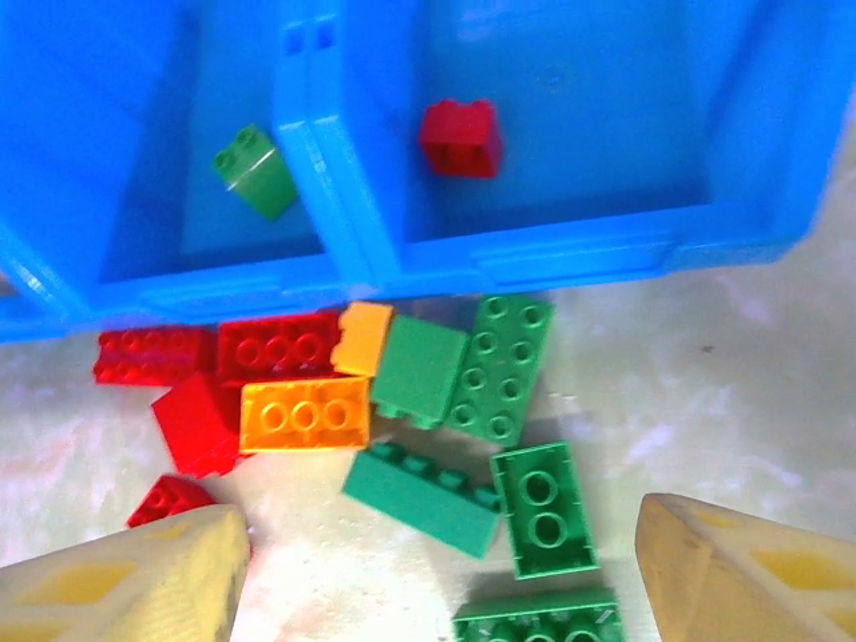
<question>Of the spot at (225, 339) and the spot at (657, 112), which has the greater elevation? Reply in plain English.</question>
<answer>It's the spot at (225, 339).</answer>
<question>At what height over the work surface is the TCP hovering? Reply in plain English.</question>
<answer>The tips are 0.145 metres up.</answer>
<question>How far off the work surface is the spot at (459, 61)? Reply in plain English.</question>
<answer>It's 0.000 metres up.</answer>
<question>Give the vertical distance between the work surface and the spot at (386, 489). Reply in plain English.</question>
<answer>It's 0.031 metres up.</answer>
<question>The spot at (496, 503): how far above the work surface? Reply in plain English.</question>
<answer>It's 0.024 metres up.</answer>
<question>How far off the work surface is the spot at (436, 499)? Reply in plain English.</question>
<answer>Its height is 0.031 metres.</answer>
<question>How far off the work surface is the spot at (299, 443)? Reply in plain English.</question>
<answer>Its height is 0.018 metres.</answer>
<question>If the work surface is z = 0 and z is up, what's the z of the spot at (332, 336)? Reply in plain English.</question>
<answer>It's 0.021 metres up.</answer>
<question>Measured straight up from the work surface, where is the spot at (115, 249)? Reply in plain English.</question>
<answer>Its height is 0.047 metres.</answer>
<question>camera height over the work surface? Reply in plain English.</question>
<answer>The camera is at 0.240 metres.</answer>
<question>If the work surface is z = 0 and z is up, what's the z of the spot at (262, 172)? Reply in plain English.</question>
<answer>It's 0.026 metres up.</answer>
